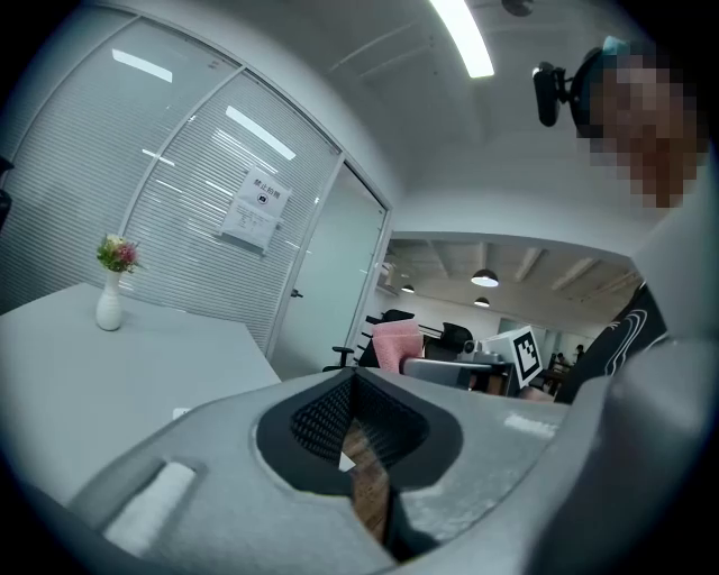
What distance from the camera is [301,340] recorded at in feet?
5.192

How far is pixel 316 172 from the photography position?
1.302m

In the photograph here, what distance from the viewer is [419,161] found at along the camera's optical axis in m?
2.407

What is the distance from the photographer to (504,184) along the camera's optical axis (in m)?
1.577

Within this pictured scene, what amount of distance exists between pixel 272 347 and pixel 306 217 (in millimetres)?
1108

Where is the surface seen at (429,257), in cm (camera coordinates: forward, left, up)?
(509.7, -221.3, 86.2)

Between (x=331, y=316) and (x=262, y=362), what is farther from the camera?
(x=331, y=316)

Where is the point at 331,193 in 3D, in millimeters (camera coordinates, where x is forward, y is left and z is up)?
(1595, 282, 932)

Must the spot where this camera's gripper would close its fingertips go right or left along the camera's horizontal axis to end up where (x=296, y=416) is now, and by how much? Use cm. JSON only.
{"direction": "left", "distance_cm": 3.3}

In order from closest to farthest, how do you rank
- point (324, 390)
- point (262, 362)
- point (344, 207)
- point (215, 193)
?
point (324, 390)
point (262, 362)
point (215, 193)
point (344, 207)

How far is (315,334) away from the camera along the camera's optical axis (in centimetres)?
168.8

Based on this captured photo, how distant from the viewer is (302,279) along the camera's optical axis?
1533 millimetres

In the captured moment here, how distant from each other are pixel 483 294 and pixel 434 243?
2412mm

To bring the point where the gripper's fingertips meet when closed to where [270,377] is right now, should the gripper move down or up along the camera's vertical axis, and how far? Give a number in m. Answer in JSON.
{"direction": "down", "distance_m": 0.292}

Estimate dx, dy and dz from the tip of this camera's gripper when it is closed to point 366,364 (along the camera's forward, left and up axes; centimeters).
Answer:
(157.6, -6.7, -78.6)

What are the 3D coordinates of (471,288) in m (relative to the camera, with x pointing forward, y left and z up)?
(4.976, -3.656, -0.103)

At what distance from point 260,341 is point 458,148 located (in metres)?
3.460

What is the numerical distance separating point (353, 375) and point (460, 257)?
5428 mm

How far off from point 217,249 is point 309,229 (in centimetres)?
71.9

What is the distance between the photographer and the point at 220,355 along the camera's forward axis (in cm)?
53.2

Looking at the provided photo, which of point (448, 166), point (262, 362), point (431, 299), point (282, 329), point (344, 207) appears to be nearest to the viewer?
point (262, 362)

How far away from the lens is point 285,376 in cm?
147.4

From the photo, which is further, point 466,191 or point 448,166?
point 448,166

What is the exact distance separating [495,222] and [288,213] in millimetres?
2100

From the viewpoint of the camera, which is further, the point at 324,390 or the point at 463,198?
the point at 463,198

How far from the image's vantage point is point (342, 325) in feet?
6.324

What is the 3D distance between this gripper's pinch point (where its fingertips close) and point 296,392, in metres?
0.056
